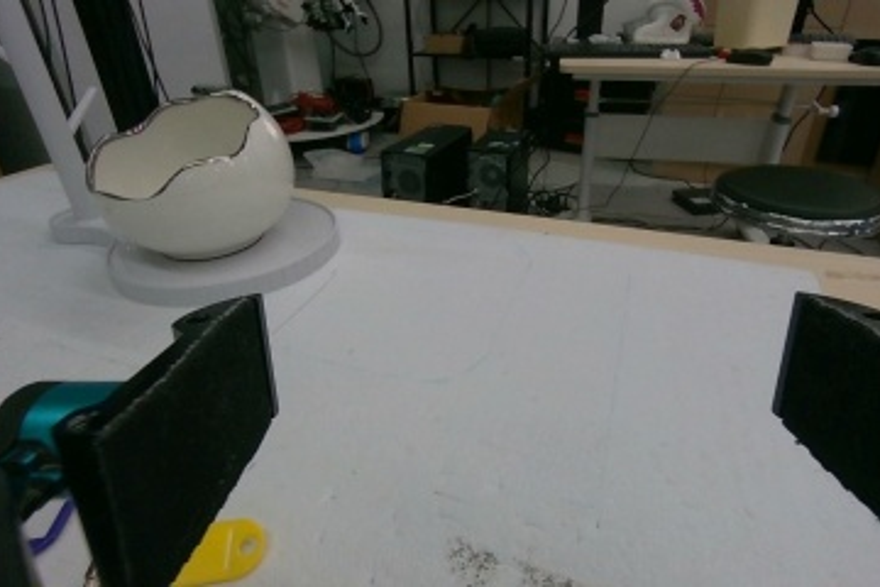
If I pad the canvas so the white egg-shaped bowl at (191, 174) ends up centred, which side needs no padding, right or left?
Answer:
right
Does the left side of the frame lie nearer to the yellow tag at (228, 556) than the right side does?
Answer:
yes
